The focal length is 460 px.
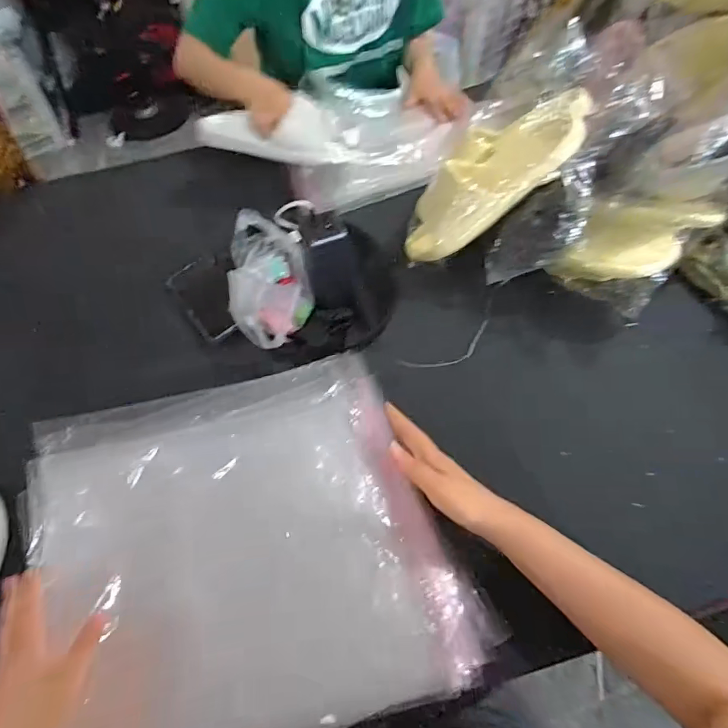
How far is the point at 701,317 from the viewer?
2.044ft

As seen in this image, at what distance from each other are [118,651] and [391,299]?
0.512m

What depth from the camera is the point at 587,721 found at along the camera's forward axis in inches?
39.47

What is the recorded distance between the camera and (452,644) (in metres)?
0.385

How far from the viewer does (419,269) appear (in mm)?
693

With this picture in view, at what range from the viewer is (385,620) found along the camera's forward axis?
39.8cm

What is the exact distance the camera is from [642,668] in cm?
37.3

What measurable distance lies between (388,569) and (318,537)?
0.247 feet

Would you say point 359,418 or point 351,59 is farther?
point 351,59

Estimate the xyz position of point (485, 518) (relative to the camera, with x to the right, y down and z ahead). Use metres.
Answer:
(0.106, 0.141, 0.410)

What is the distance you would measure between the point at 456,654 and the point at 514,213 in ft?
1.761

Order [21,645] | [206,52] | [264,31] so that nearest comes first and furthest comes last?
[21,645] → [206,52] → [264,31]

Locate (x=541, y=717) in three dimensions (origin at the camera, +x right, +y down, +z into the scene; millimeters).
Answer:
(402, 816, 1025)

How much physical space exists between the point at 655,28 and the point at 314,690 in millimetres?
1011

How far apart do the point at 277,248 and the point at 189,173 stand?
34.7 centimetres

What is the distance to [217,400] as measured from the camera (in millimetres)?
540

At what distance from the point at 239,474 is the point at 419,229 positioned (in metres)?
0.436

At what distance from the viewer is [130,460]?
0.480 m

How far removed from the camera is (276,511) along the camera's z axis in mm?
462

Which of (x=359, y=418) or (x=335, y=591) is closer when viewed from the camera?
(x=335, y=591)

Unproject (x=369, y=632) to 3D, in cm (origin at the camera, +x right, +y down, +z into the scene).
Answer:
(0.3, 24.3, 39.4)

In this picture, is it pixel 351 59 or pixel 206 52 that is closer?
pixel 206 52

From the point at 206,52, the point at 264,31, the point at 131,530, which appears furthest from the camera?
the point at 264,31
